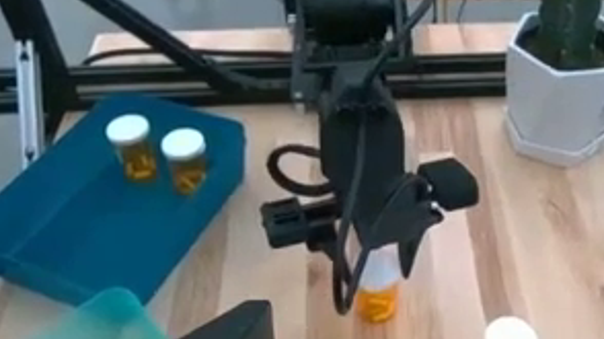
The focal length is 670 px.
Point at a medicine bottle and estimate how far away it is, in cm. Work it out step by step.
Pixel: (128, 128)
Edges: (124, 115), (138, 181)
Apparent span = √((138 - 124)² + (181 - 115)²) = 67 px
Real span ≈ 7.8 cm
Depth = focal length × real span / apparent span = 670 × 7.8 / 67 = 78.0 cm
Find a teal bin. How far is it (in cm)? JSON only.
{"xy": [105, 337], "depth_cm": 62.1}
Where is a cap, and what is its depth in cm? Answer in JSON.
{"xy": [183, 142], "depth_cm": 73.4}
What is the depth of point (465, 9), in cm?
273.7
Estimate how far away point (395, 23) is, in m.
0.496
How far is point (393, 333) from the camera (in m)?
0.653
